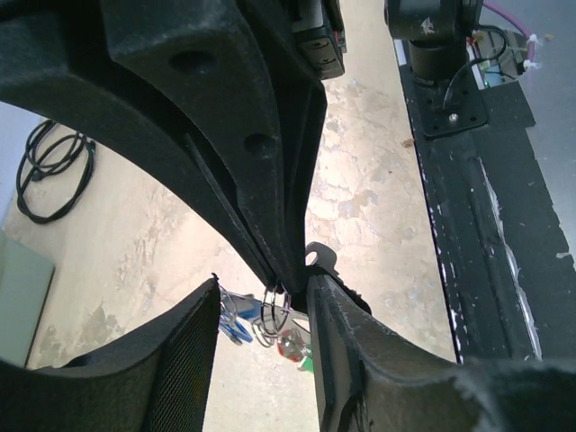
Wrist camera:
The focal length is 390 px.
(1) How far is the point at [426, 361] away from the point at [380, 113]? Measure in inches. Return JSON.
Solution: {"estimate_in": 18.1}
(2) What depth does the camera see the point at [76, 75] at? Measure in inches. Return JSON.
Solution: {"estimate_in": 2.6}
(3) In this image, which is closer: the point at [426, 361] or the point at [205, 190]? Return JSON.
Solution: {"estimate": "point at [426, 361]"}
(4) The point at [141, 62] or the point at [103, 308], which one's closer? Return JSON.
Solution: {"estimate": "point at [141, 62]"}
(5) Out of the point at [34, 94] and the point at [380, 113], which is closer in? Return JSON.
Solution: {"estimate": "point at [34, 94]"}
